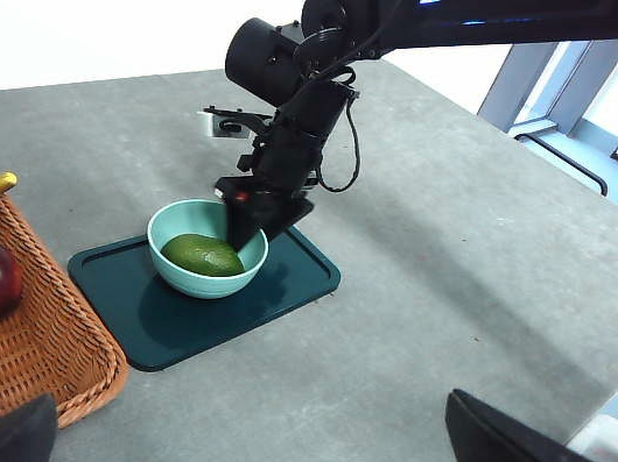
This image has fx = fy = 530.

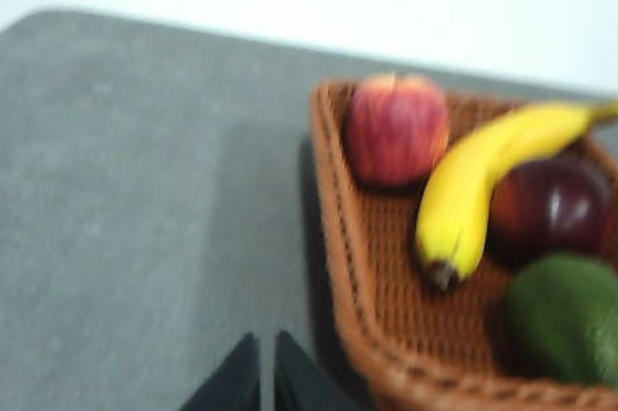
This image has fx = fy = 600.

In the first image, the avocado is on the left.
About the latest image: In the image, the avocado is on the right.
